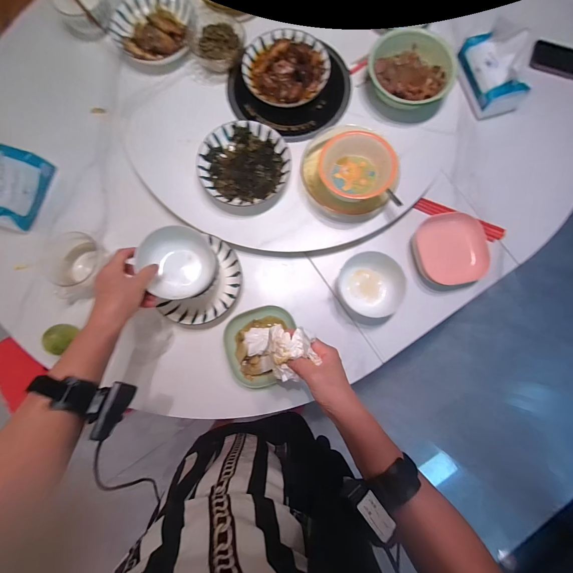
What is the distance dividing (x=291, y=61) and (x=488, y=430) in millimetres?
1833

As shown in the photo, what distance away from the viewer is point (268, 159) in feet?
1.841

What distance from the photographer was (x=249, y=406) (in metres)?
0.565

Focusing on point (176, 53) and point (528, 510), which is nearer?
point (176, 53)

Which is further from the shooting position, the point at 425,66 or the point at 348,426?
the point at 425,66

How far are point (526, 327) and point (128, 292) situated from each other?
179.1 centimetres

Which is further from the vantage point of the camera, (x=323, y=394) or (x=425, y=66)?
(x=425, y=66)

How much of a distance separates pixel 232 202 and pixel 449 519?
56.8cm

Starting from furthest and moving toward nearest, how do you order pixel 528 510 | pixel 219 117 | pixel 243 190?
pixel 528 510, pixel 219 117, pixel 243 190

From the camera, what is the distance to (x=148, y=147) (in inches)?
24.24

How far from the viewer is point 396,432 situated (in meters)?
1.375

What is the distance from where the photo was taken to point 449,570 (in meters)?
0.292

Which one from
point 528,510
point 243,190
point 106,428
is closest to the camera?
point 106,428

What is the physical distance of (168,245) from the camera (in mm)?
493

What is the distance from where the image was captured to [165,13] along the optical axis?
639mm

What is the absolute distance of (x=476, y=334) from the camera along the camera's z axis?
1451mm

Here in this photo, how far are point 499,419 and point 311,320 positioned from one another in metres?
1.507

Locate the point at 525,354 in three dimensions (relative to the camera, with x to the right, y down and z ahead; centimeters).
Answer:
(123.0, 34.9, 145.1)

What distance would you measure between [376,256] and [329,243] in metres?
0.097

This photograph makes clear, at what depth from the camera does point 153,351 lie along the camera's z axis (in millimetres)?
565

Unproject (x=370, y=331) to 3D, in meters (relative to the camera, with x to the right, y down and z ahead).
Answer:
(0.171, 0.091, 0.573)

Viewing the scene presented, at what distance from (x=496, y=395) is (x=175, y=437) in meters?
1.620

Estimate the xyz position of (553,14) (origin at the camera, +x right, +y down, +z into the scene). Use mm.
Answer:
(617, -629, 653)
